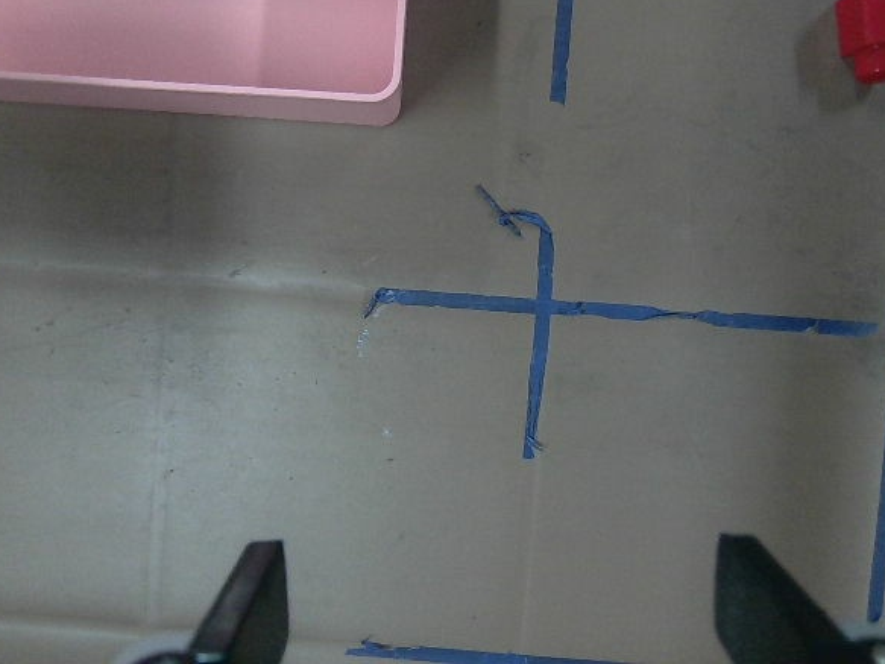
Along the tool's pointing axis, how far past the tip is the red block seen at 875,14 in millimeters? Roughly is fine. Format: JSON
Answer: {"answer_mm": 295}
Determine the left-right offset of the red block seen at 875,14 from the fingertips. Measure in millimeters. Roughly is fine. Format: JSON Use signs: + is right.
Answer: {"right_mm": 251}
What's the image-vertical offset of the red block seen at 875,14 from the gripper's line in the wrist camera in millimeters? Roughly is fine. Format: JSON Use signs: + is up.
Answer: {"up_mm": 201}
